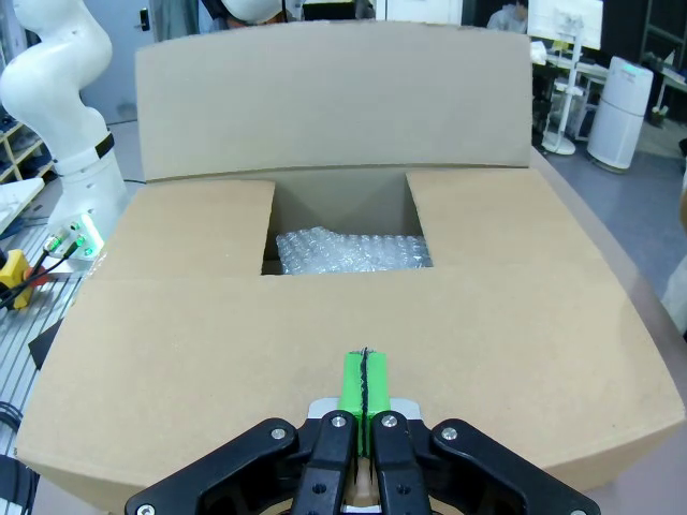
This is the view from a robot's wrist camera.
Prompt: What's the distance between the wrapped clocks at <352, 252> and point <312, 327>? (in mm)
Response: 78

Prompt: Figure out whether point <467, 37> or point <675, 239> is nearer the camera.
Response: point <467, 37>

Prompt: Please report the distance between the lens and the wrapped clocks at <352, 252>. (in mm)
Response: 251

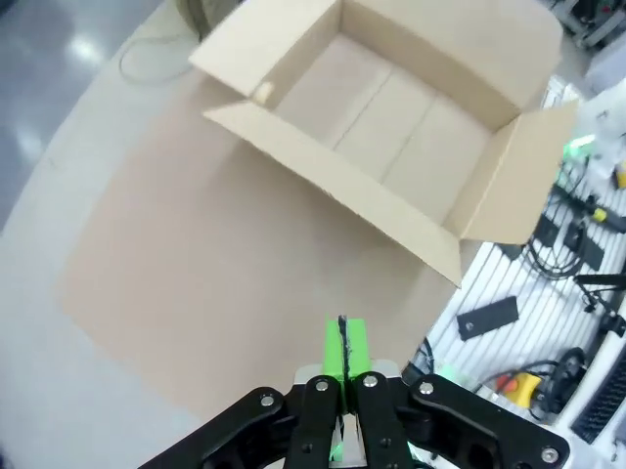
Prompt: What's the distance between point <464, 76> and point <63, 139>? (in mm)
Response: 1813

Prompt: Figure out whether the box at <391, 108> or point <88, 58> is nearer the camera.
Response: box at <391, 108>

Prompt: Please report the distance between the lens and point <471, 113>. (in mm)
Response: 575

